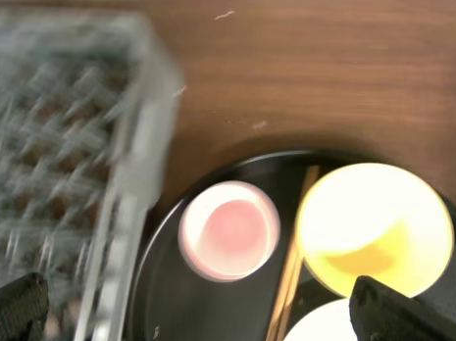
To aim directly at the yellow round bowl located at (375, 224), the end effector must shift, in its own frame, down.
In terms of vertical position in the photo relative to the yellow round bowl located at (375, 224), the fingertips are further down.
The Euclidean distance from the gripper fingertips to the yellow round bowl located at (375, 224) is 279 millimeters.
